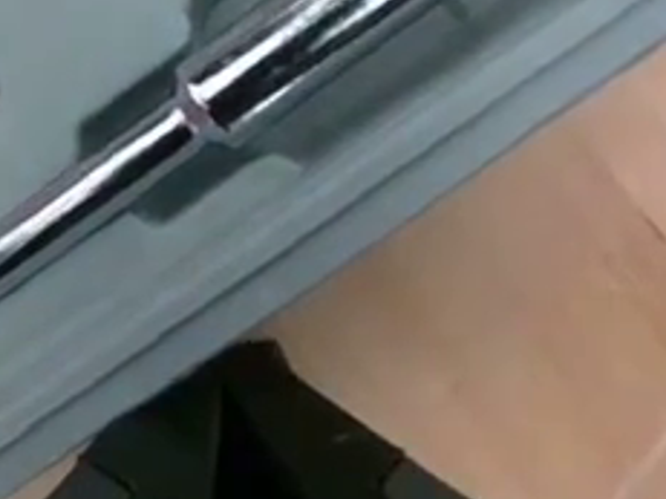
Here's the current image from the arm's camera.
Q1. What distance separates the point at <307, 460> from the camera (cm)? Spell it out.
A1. Eight centimetres.

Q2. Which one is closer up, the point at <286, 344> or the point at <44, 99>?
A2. The point at <44, 99>.

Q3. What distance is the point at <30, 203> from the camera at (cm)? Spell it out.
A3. Nine centimetres.

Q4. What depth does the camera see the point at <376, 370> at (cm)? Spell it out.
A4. Eleven centimetres.

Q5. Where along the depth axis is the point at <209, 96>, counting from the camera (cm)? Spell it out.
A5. Nine centimetres.

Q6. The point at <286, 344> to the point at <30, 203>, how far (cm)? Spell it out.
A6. Four centimetres.

